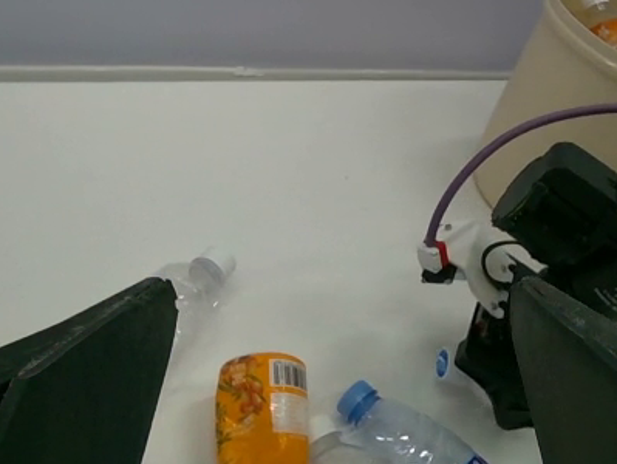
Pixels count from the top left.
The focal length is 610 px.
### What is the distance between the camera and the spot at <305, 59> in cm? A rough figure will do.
86

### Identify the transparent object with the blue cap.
a plastic bottle

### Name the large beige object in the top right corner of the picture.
a bin or bucket

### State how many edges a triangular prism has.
nine

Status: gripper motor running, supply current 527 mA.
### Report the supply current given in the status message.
The supply current is 527 mA.

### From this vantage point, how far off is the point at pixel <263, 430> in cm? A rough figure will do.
40

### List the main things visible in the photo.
plastic bottles, orange can, beige bin, black robotic device, purple cable, black gripper fingers, white table

